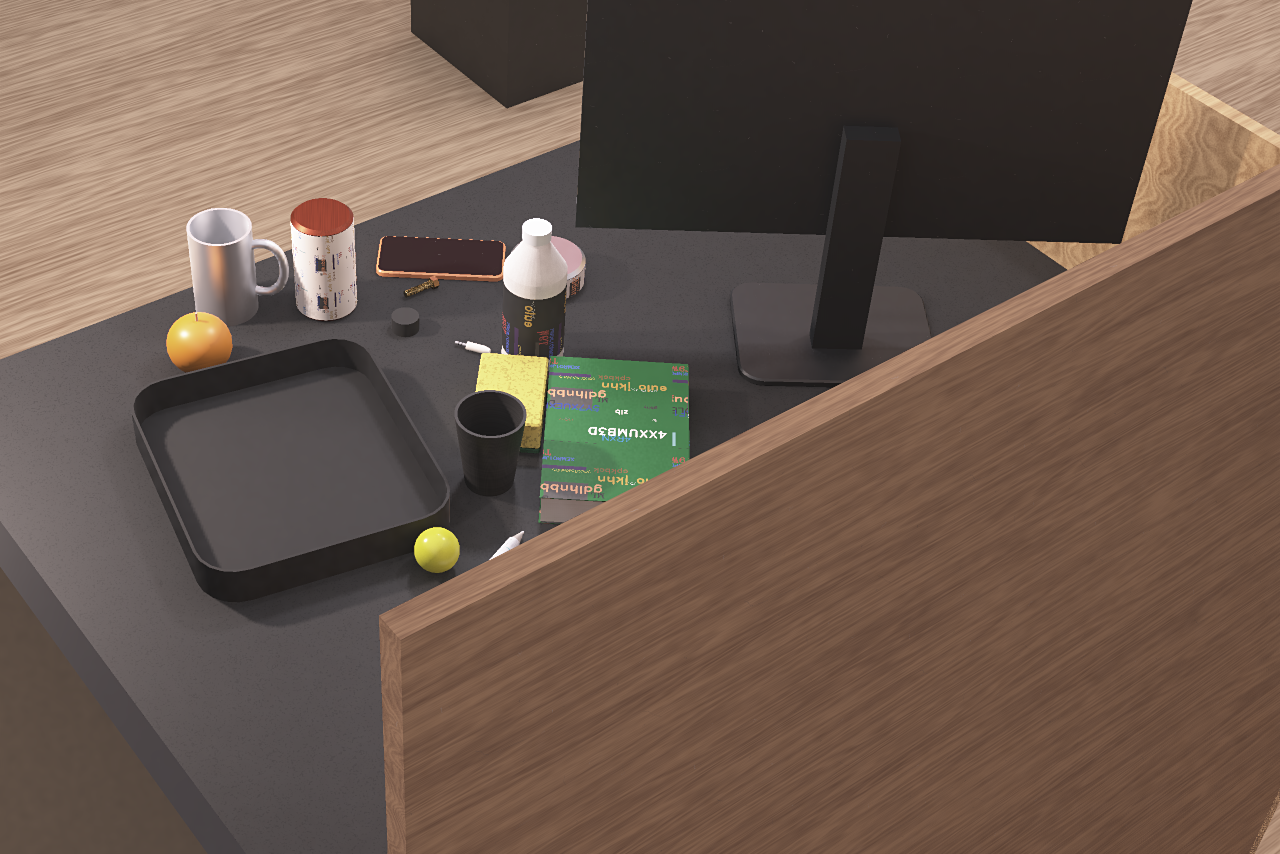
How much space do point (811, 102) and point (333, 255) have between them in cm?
52.5

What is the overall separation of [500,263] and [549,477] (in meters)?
0.380

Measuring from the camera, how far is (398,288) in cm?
210.7

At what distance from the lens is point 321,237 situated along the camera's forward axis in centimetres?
197.6

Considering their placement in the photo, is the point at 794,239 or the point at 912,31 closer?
the point at 912,31

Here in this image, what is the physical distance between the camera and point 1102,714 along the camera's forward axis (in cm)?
169.9

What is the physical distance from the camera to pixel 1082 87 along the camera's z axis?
6.178ft

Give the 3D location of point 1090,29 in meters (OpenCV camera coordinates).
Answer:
(0.437, -0.386, 1.839)

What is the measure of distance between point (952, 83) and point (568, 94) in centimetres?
224.1

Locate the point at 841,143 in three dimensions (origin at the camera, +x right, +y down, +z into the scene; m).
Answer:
(0.203, -0.286, 1.910)

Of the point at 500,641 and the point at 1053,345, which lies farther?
the point at 1053,345

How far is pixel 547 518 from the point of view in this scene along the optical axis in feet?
6.067

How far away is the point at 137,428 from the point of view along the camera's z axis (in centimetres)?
185.8

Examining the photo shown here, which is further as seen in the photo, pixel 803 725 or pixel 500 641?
pixel 803 725

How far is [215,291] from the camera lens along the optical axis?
200.7cm

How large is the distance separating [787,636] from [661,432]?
2.317 feet

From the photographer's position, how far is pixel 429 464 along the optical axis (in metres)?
1.861
